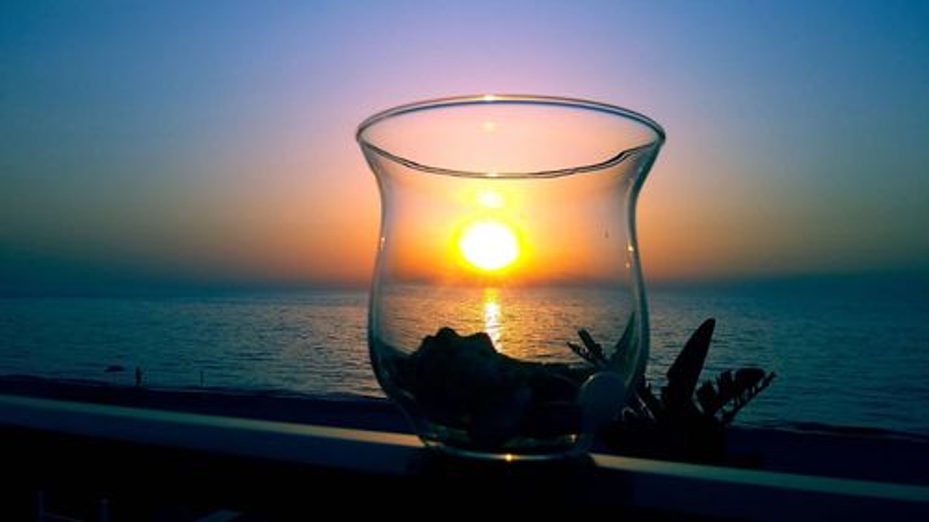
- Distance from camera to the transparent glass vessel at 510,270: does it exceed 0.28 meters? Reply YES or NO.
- YES
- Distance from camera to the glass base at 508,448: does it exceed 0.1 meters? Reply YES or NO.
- YES
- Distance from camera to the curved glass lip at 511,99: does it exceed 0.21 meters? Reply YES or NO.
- YES
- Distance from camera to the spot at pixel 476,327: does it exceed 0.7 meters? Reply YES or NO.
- NO
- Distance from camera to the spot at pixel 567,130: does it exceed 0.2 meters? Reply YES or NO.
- YES
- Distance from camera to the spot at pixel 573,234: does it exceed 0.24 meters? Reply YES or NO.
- YES
